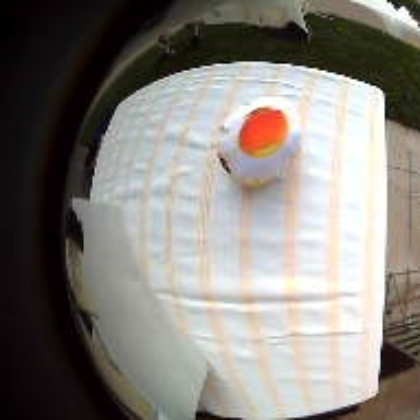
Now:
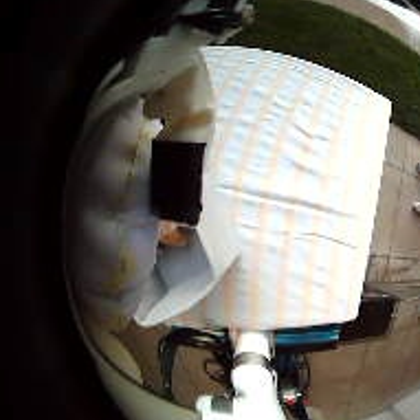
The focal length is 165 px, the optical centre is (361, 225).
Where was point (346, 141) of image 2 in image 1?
[315, 174]
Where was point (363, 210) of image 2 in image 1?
[366, 280]
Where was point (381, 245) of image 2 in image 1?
[399, 260]
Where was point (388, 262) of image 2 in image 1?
[408, 278]
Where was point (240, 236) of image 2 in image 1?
[203, 349]
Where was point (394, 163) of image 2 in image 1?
[399, 165]
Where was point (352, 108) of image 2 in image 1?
[318, 112]
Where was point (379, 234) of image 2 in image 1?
[395, 249]
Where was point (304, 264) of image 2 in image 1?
[294, 369]
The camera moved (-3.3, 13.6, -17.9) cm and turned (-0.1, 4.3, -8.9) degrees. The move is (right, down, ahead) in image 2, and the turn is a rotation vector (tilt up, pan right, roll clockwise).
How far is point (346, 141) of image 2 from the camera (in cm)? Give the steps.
Same point in image 1: (315, 174)
Lens distortion: too large to triangulate
Estimated depth: about 41.0 cm
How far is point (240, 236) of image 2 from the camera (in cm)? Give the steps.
Same point in image 1: (203, 349)
Lens distortion: too large to triangulate
Estimated depth: about 30.8 cm
